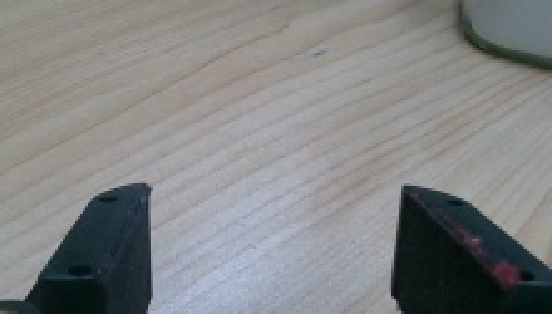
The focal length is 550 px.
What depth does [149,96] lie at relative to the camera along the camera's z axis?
7.16 inches

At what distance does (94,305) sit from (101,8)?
171 millimetres

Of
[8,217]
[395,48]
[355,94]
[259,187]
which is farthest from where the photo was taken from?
[395,48]

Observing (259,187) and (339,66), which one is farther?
(339,66)

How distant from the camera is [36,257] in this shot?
0.132 m

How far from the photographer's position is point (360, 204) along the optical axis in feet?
0.534

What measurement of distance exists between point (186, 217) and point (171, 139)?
3.1 cm

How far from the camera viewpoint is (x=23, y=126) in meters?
0.163

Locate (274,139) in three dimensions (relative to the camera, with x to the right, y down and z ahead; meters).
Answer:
(-0.001, -0.005, 0.176)

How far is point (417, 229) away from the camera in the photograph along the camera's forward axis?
0.093 m

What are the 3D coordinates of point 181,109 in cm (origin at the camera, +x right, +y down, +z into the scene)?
(-3.1, -1.6, 18.0)

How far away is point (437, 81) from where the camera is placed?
0.213 m

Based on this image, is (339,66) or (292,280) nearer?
(292,280)

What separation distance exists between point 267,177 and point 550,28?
0.421ft

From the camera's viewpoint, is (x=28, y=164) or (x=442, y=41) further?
(x=442, y=41)

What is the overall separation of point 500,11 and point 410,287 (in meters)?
0.159

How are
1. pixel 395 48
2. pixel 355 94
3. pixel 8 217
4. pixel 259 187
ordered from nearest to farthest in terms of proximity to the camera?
1. pixel 8 217
2. pixel 259 187
3. pixel 355 94
4. pixel 395 48

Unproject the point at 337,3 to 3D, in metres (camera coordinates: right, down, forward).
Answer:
(0.026, -0.065, 0.243)

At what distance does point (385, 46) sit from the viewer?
0.736 feet

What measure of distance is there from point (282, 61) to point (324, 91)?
21 mm

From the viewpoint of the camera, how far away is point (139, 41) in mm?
203

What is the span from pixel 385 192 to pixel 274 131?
40 millimetres

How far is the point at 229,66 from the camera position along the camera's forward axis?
7.86 inches
